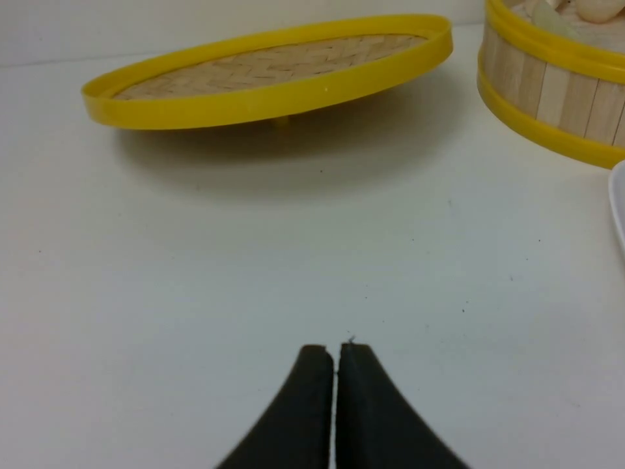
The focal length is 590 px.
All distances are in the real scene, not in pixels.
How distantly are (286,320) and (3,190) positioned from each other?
233 mm

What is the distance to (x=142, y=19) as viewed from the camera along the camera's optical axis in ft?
1.751

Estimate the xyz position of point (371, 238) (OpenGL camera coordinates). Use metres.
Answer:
(0.034, -0.002, -0.339)

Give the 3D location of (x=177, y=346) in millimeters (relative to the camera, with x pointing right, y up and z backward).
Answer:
(-66, -55, -289)

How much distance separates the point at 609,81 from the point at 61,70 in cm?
45.2

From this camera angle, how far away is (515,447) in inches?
9.28

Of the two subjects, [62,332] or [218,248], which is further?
[218,248]

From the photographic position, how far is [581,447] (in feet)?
0.766

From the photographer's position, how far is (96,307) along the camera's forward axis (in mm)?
312

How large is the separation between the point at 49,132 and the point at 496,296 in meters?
0.352

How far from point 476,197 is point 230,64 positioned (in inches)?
9.92

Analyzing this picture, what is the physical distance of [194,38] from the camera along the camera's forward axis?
1.799ft

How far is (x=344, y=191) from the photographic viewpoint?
0.375m

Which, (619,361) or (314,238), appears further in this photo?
(314,238)

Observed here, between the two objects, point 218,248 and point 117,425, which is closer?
point 117,425

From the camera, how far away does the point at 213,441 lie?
0.814 feet

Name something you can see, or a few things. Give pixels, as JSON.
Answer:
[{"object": "lid", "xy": [269, 82]}]

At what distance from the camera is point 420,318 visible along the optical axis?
11.45 inches
